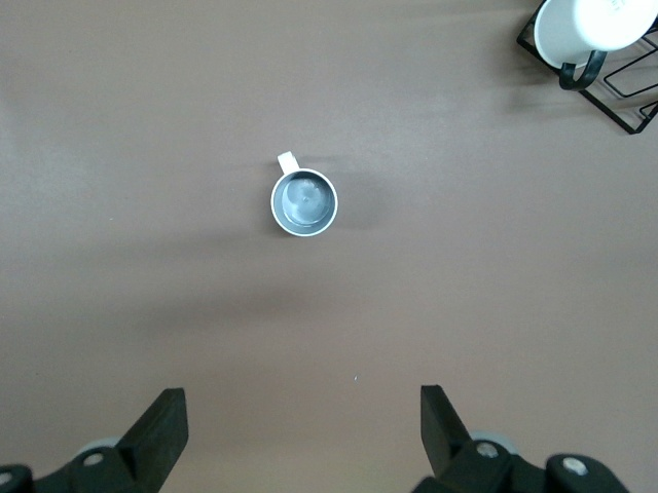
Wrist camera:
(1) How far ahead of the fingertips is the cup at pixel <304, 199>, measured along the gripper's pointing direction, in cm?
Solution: 41.6 centimeters
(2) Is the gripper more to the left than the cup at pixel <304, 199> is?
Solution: no
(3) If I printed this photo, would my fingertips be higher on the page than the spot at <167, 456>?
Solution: yes
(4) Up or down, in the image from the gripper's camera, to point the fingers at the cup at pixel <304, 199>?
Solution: up
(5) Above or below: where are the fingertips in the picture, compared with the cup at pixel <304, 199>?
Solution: below
